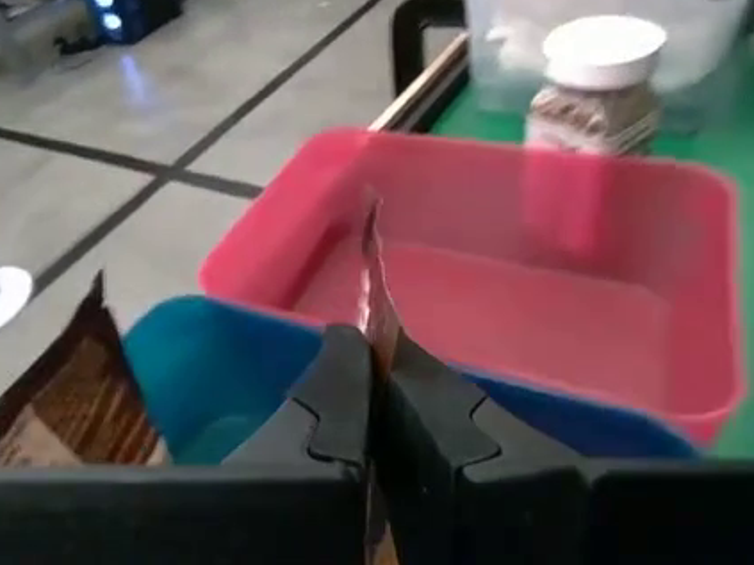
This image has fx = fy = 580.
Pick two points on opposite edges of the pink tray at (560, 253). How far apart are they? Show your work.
True span: about 18.8 cm
Edge pixels: (277, 178), (737, 315)
Apparent span = sqrt((737 - 277)^2 + (315 - 178)^2) = 480 px
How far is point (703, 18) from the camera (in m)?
0.31
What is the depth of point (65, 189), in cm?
205.2
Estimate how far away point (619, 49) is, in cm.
23.2
